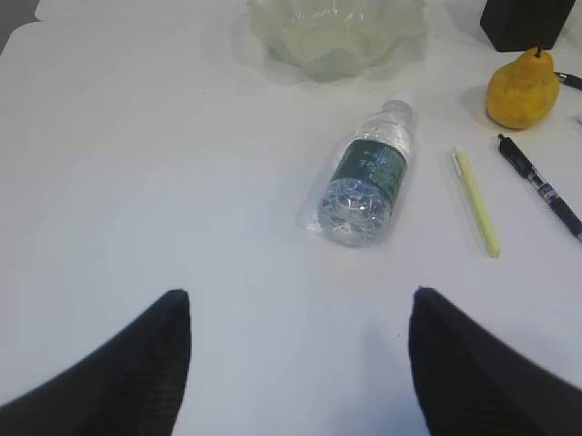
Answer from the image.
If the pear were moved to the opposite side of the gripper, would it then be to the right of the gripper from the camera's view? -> No
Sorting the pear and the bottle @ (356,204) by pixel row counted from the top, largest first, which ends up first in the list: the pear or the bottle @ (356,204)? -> The bottle
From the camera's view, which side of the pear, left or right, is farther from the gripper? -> Right
